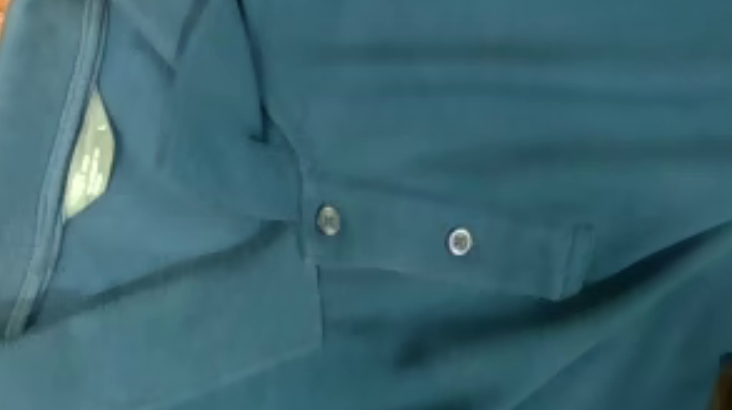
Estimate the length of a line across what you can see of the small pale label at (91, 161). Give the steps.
Real size: about 3.7 cm
Endpoints: (79, 211), (104, 112)
Size in the image = sqrt((104 - 79)^2 + (211 - 112)^2) = 102 px
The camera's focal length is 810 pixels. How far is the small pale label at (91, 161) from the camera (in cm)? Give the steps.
Depth = focal length * real size / size in the image = 810 * 3.7 / 102 = 29.4 cm
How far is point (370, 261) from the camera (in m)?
0.333
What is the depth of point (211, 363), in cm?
31.4
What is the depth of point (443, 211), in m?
0.341
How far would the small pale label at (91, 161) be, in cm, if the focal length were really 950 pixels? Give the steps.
Depth = focal length * real size / size in the image = 950 * 3.7 / 102 = 34.5 cm
